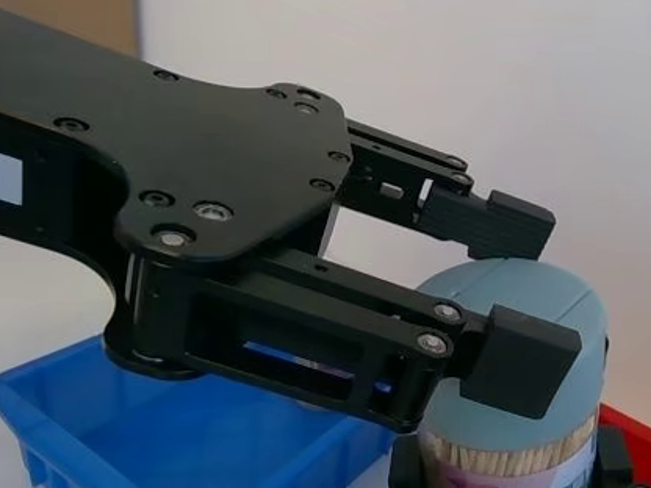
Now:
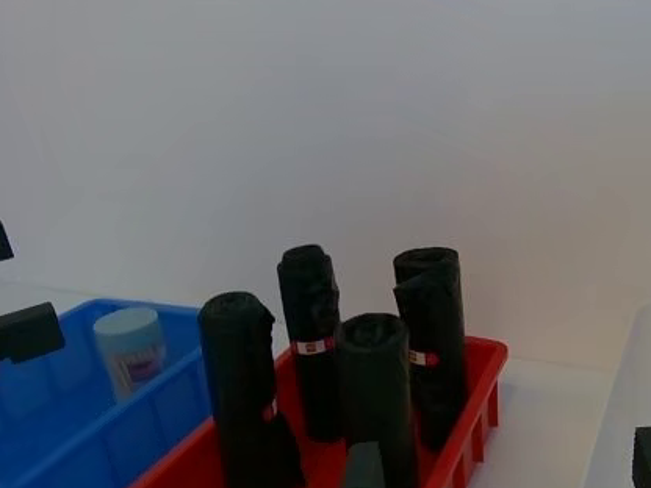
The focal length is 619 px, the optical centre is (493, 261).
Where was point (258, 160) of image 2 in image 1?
[506, 154]
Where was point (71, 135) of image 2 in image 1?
[303, 59]
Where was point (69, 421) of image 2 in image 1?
[238, 396]
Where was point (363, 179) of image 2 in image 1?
[627, 217]
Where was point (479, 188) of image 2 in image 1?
out of view
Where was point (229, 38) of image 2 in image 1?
[525, 7]
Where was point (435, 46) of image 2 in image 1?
out of view
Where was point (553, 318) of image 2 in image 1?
out of view
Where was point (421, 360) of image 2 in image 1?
out of view
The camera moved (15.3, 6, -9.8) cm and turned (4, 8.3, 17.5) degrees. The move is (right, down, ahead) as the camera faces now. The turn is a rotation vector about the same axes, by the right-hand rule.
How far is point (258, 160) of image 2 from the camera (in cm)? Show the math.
Same point in image 1: (506, 154)
Lens distortion: small
With the camera's turn undone = (506, 154) rotated by (-4, -8.3, -17.5) degrees = (391, 211)
Shift in x = 391 - 258 = 133 px
Pixels from centre = 391 - 493 = -102 px
Depth = (focal length · move right - pixels from centre · move ahead) / shift = (619 · 15.3 - (-102) · (-9.8)) / 133 = (9470.7 - 999.6) / 133 = 8471.1 / 133 = 63.7 cm
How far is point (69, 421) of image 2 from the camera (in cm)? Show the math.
Same point in image 1: (238, 396)
Lens distortion: small
With the camera's turn undone = (238, 396) rotated by (-4, -8.3, -17.5) degrees = (186, 545)
Shift in y = 545 - 421 = 124 px
Pixels from centre = 545 - 261 = 284 px
Depth = (focal length · move down - pixels from centre · move ahead) / shift = (619 · 6 - 284 · (-9.8)) / 124 = (3714 - (-2783.2)) / 124 = 6497.2 / 124 = 52.4 cm
